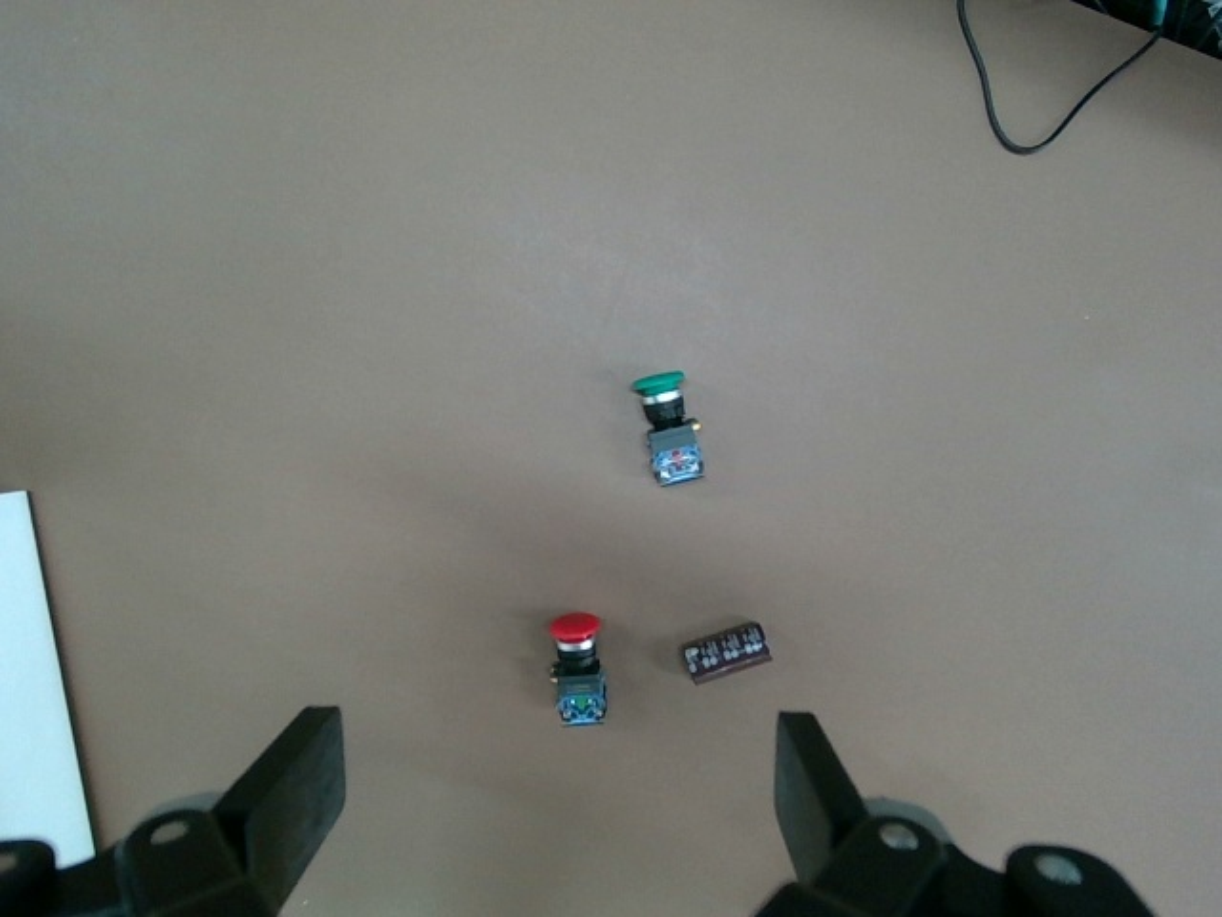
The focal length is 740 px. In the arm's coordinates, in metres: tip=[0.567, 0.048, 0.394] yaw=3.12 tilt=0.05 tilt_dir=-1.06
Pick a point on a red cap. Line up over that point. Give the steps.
Red cap: at (579, 625)
Going straight down, the gripper lands at: (609, 501)
Offset right in the image ≈ -0.023 m
Offset up in the image ≈ -0.090 m
Image right, in the arm's axes = (cos(yaw), sin(yaw)) = (cos(3.12), sin(3.12)) = (-1.000, 0.022)
Image up, in the arm's axes = (-sin(yaw), cos(yaw)) = (-0.022, -1.000)
Move = offset right · image right + offset up · image up = -0.023 · (-1.000, 0.022) + (-0.090) · (-0.022, -1.000) = (0.025, 0.089) m
New position = tip + move = (0.567, 0.048) + (0.025, 0.089) = (0.592, 0.137) m
Length of the move = √(0.025² + 0.089²) = 0.092 m
Lined up to begin with (within 0.02 m)? 0.092 ≥ 0.02, so no
